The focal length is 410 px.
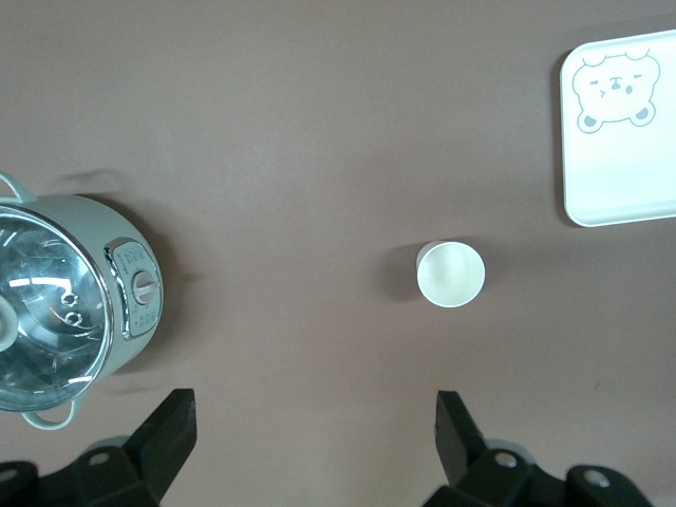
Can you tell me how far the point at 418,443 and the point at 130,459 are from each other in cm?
56.6

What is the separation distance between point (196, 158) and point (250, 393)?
341mm

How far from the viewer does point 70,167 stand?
1.809 ft

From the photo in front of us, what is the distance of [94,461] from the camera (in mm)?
103

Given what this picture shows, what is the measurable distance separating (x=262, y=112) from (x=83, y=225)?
0.252 metres

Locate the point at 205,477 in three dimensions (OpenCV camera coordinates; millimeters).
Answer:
(-212, 343, 634)

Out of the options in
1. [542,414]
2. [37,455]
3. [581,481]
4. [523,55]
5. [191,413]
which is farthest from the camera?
[37,455]

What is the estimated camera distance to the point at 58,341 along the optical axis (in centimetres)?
52.6

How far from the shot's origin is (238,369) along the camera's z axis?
1.954 ft

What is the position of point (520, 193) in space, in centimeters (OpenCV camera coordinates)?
(23.2, -8.3, 52.9)

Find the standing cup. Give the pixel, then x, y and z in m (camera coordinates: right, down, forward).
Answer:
[451,273], at (0.135, 0.018, 0.502)

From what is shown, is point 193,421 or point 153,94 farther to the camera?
point 153,94

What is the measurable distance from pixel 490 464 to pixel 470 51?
1.692 ft

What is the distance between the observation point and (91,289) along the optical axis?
0.512m

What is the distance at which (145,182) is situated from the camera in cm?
55.0

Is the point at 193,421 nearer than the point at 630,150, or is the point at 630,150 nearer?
the point at 193,421

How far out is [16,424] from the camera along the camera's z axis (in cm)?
63.2

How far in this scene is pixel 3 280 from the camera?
51.3 centimetres
